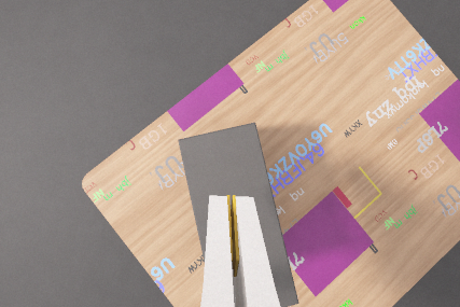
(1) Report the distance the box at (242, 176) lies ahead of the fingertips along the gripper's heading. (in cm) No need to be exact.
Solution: 3cm
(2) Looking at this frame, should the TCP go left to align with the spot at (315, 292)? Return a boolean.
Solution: false
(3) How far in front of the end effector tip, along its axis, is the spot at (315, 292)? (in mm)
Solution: 33mm
